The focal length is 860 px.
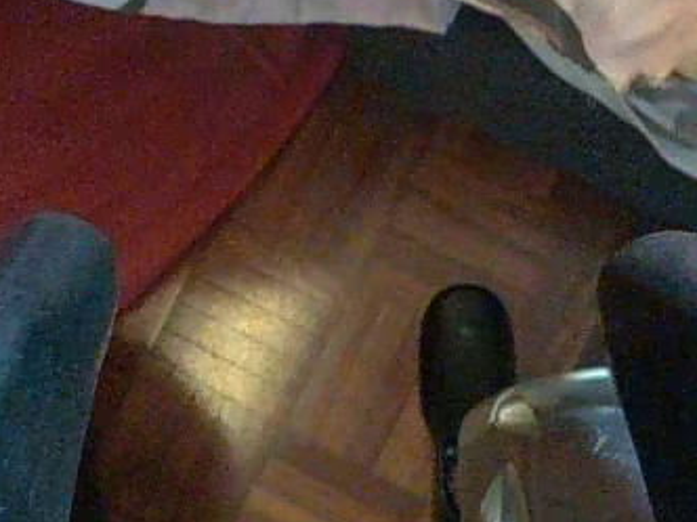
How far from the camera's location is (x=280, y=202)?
2.162 feet

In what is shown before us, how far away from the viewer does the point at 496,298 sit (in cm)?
65.3

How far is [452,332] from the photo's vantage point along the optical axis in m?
0.630

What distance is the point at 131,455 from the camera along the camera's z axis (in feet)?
2.159

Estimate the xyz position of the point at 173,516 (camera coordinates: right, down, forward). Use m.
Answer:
(-0.138, 0.199, 0.655)

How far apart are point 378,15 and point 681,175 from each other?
24.3cm

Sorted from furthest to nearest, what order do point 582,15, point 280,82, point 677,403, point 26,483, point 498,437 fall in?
1. point 280,82
2. point 498,437
3. point 582,15
4. point 677,403
5. point 26,483

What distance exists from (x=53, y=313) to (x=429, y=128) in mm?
596

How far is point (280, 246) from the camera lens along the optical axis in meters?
0.659

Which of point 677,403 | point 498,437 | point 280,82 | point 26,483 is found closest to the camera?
point 26,483

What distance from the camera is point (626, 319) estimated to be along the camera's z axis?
0.100 meters

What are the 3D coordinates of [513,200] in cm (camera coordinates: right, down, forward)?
(12.6, -4.7, 65.6)

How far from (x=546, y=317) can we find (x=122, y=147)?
35.7 centimetres

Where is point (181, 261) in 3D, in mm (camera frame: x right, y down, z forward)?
(-133, 0, 657)

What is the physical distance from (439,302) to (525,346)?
0.074 meters

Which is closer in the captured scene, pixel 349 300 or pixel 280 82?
pixel 280 82

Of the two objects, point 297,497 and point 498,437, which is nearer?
point 498,437

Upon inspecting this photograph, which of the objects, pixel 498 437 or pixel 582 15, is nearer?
pixel 582 15

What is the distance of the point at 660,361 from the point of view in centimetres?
9.3

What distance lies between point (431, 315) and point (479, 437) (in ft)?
0.899

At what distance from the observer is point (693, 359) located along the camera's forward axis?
8.5cm

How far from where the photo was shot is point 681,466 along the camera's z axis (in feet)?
0.288
